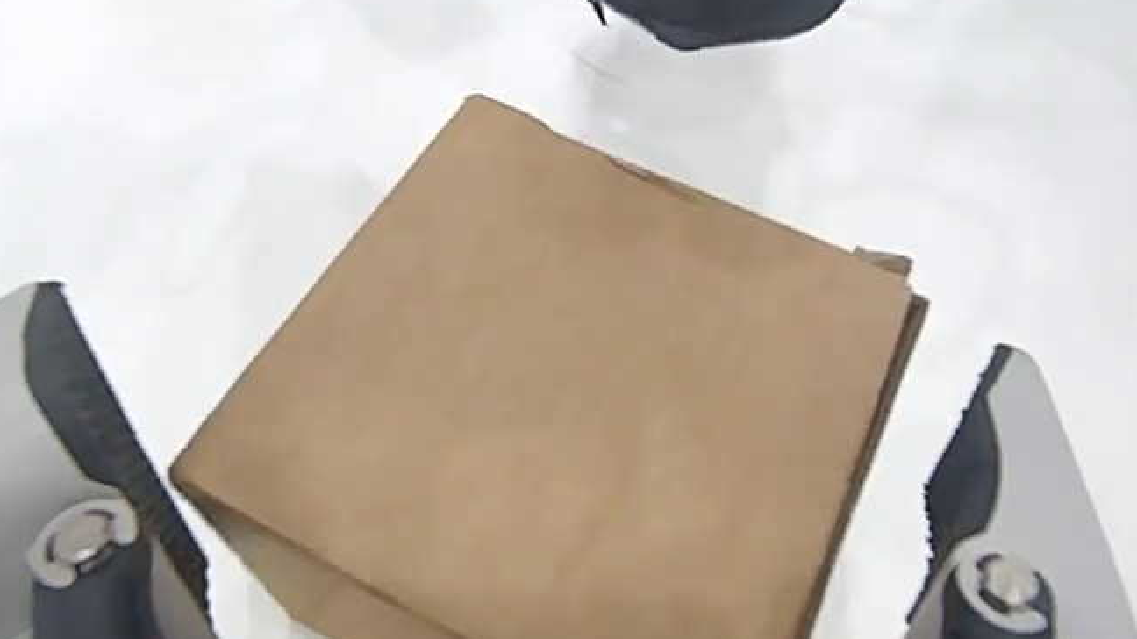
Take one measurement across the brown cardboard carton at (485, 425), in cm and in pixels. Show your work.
Physical size ≈ 7.9 cm
Edges: (270, 341), (831, 560)
Apparent size = sqrt((831 - 270)^2 + (560 - 341)^2) = 602 px
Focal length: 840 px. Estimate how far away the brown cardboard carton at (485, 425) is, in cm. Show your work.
Depth = focal length * physical size / apparent size = 840 * 7.9 / 602 = 11.0 cm
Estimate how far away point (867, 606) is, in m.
0.182
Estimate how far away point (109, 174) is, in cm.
22.9
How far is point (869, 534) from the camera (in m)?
0.191
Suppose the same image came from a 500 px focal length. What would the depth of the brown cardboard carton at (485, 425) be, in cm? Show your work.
Depth = focal length * physical size / apparent size = 500 * 7.9 / 602 = 6.6 cm
